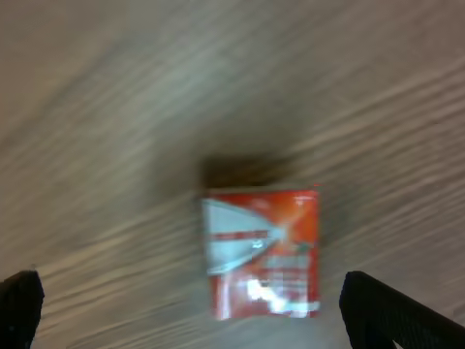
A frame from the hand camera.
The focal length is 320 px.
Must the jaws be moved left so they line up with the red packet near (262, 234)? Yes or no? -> No.
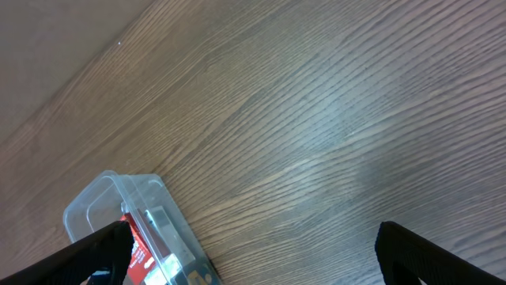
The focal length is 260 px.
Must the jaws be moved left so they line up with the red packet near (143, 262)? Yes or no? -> Yes.
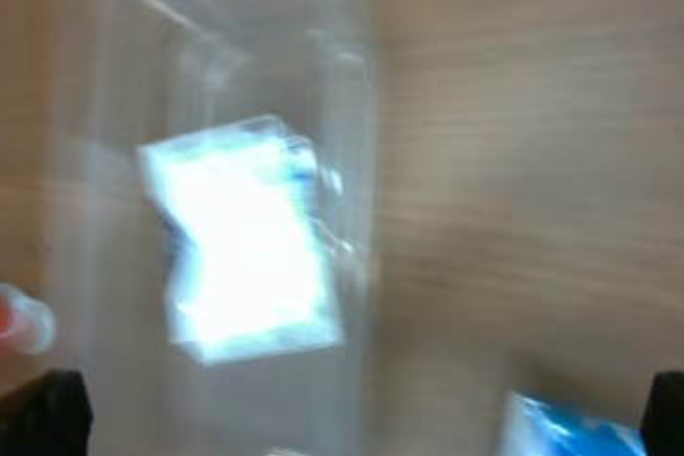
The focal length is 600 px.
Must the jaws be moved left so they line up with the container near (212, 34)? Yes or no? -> Yes.
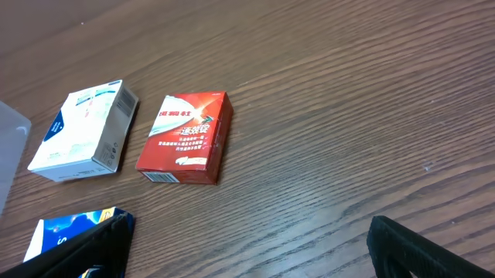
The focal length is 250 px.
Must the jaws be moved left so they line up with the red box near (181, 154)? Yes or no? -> Yes.
